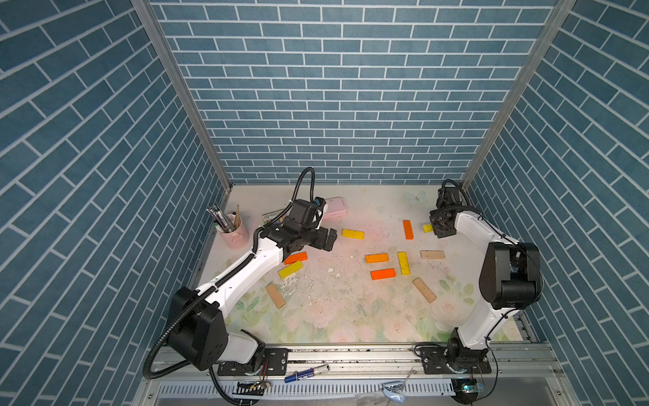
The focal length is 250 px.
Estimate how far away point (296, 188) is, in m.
0.64
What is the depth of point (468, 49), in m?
0.81
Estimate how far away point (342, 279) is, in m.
0.93
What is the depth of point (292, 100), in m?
0.94
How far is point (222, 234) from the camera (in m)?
0.94
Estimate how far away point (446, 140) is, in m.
1.08
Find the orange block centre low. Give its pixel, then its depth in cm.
(385, 273), 94.5 cm
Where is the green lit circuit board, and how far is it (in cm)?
(466, 388), 71.7 cm
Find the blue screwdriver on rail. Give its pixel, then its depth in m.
(303, 374), 0.717 m
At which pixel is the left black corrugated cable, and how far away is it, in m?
(217, 384), 0.707 m
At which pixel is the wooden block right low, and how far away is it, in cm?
(428, 295), 88.4 cm
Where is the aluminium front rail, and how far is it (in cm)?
(178, 370), 75.4 cm
